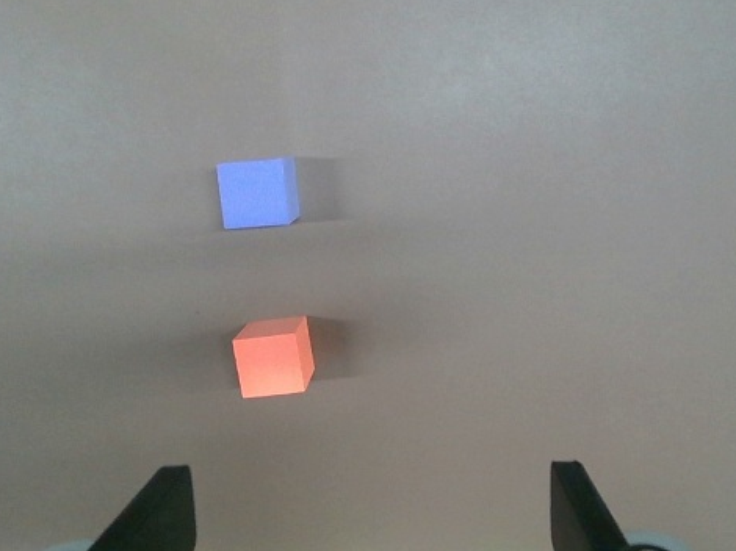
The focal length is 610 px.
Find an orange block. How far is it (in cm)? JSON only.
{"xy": [274, 360], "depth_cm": 58.1}
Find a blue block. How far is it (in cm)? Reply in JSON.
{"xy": [257, 188], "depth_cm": 54.7}
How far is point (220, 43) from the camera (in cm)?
57.5
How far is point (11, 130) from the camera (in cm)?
59.4
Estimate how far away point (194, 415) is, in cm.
65.6
